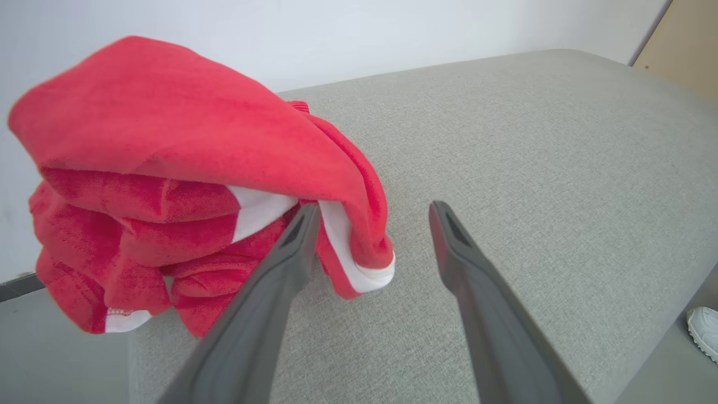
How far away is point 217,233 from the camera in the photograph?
129 mm
